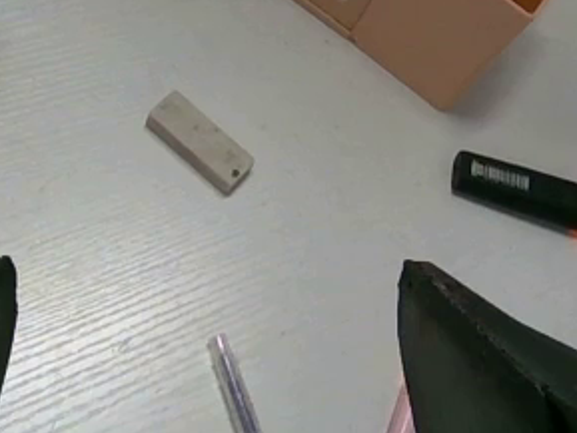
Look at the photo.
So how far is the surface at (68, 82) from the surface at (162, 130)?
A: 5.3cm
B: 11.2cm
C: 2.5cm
A
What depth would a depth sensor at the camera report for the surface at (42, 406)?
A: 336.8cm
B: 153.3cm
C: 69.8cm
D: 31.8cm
D
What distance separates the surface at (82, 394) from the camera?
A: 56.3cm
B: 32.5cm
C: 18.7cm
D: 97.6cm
B
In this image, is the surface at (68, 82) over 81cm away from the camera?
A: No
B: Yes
A
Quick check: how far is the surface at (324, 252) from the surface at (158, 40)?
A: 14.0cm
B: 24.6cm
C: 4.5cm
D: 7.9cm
A
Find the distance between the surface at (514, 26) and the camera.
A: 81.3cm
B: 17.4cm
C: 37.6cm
C
